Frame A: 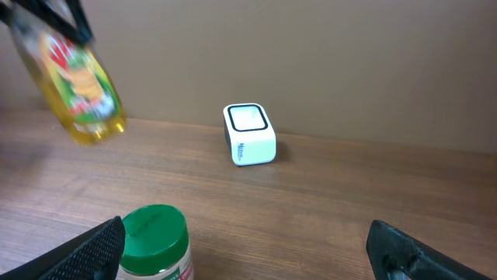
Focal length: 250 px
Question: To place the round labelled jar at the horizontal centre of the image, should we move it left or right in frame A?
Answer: right

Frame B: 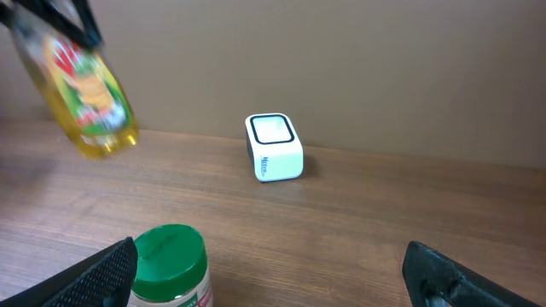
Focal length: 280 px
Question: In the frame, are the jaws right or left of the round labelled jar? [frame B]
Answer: right

